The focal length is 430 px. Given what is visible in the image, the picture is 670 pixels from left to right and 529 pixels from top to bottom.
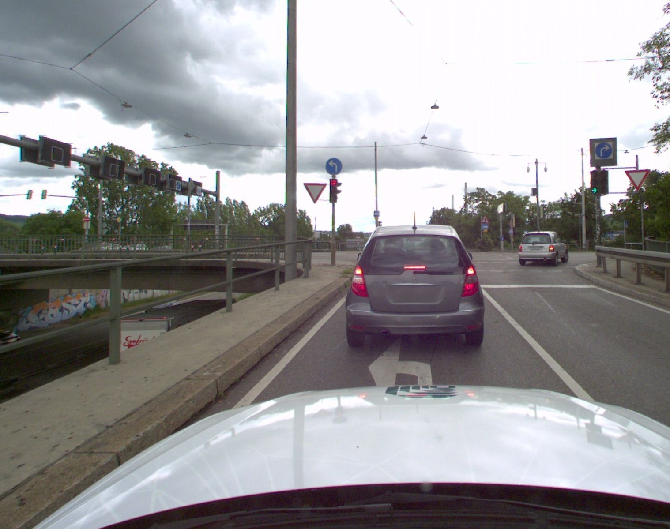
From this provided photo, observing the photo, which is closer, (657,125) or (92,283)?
(657,125)

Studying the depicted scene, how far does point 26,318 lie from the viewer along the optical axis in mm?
43694

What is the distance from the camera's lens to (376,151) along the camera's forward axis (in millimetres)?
45897

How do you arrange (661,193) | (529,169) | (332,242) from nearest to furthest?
(661,193) → (529,169) → (332,242)

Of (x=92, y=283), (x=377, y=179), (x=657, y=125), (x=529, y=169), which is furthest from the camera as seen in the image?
(x=377, y=179)

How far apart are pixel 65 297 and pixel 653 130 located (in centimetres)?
5185

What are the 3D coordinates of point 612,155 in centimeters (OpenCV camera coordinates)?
(978, -376, 1328)

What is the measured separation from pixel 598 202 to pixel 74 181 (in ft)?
259

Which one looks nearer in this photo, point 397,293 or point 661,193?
point 397,293

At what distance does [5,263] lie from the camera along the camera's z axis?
19.6 metres

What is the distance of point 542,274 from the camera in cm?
1295

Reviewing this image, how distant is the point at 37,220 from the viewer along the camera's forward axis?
66.8 meters

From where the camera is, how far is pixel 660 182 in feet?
43.0

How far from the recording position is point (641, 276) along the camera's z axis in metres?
10.5

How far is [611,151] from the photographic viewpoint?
43.6ft

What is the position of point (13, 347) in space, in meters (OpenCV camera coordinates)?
(-21.67, 5.41, 35.29)

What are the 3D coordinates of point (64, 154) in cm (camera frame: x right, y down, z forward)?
(-1396, -592, 2542)

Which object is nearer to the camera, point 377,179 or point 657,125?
point 657,125

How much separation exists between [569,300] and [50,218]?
244 ft

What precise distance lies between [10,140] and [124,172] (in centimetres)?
807

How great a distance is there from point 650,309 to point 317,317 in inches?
234

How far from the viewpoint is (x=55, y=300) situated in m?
47.2

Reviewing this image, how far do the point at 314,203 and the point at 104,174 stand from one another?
62.6ft
